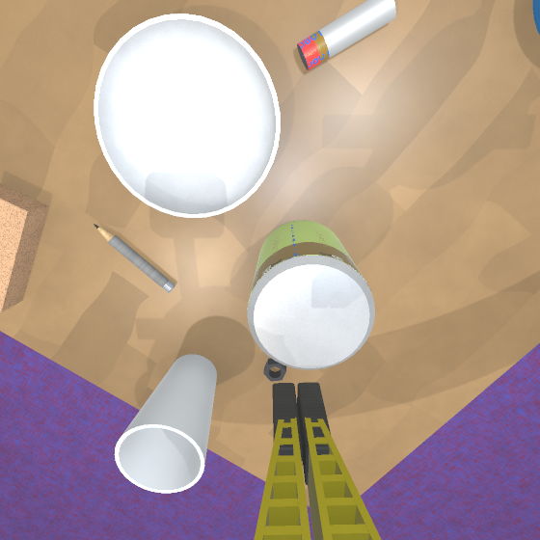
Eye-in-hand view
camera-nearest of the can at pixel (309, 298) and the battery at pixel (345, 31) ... the can
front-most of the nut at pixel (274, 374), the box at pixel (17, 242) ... the box
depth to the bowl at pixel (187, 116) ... 0.257 m
